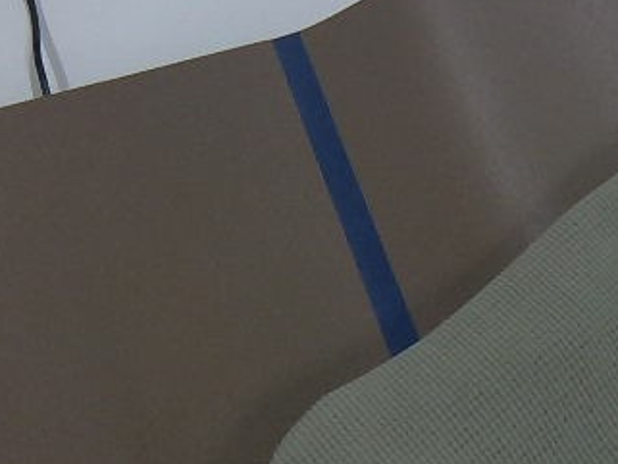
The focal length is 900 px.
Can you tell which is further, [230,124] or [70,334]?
[230,124]

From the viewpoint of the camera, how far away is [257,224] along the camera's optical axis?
0.965ft

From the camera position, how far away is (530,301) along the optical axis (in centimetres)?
26.8

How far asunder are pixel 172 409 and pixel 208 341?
0.023 m

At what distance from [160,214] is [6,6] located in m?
0.232

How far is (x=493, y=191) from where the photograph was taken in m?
0.295

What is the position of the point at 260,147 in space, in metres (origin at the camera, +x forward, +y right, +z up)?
(0.308, -0.016, 0.028)

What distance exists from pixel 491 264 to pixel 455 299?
18 millimetres

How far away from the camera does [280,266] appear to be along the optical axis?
286 millimetres

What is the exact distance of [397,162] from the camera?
30.2 centimetres

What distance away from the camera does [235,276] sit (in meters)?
0.286

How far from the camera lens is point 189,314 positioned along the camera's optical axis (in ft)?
0.920

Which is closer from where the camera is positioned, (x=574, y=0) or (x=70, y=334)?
(x=70, y=334)

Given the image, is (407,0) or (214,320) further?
(407,0)

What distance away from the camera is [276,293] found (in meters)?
0.282

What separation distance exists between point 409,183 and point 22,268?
0.414 feet

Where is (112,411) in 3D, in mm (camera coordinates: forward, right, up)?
(267, -58, -53)

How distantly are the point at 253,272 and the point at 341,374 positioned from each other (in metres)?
0.044

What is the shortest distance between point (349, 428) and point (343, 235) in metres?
0.068

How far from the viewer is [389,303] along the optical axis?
0.278m

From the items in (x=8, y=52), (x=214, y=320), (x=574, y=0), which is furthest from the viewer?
(x=8, y=52)

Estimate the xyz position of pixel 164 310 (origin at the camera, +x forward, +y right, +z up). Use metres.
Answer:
(0.282, -0.044, -0.025)

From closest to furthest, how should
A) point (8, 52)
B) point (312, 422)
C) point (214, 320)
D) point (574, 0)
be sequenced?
point (312, 422) < point (214, 320) < point (574, 0) < point (8, 52)
